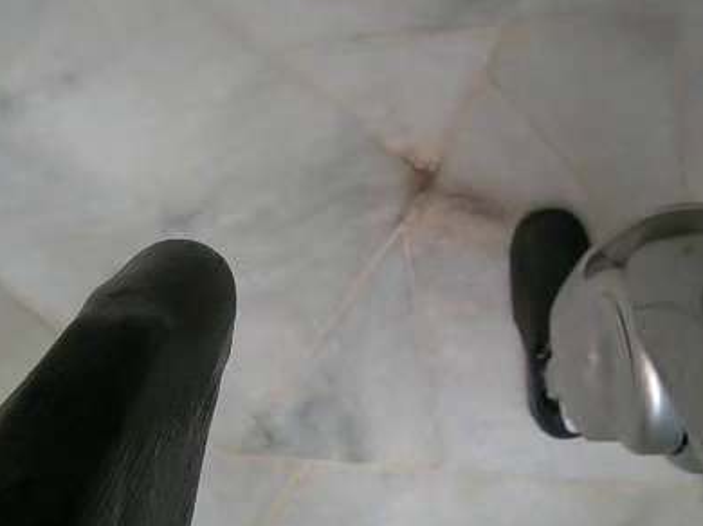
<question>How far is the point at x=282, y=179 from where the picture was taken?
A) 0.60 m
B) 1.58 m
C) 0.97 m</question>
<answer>A)</answer>
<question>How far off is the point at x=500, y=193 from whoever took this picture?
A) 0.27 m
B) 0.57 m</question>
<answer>B)</answer>
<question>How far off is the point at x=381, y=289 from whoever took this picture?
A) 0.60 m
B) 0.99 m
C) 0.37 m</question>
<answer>A)</answer>
